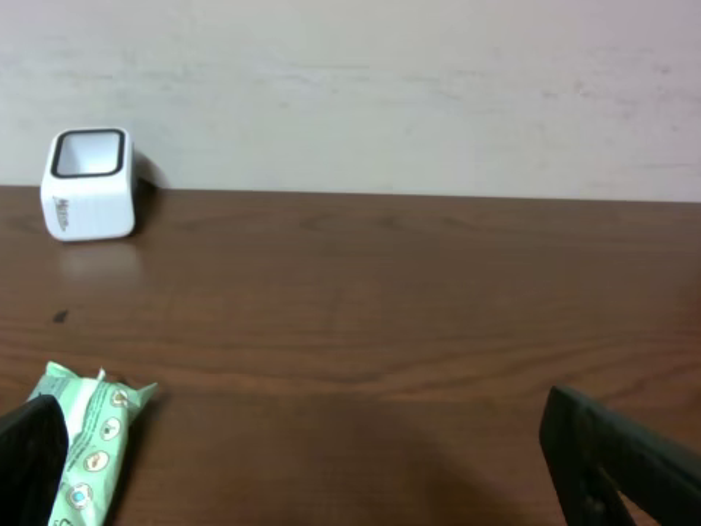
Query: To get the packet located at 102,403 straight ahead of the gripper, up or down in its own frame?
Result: down
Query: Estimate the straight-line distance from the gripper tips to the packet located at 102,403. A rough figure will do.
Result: about 20 centimeters
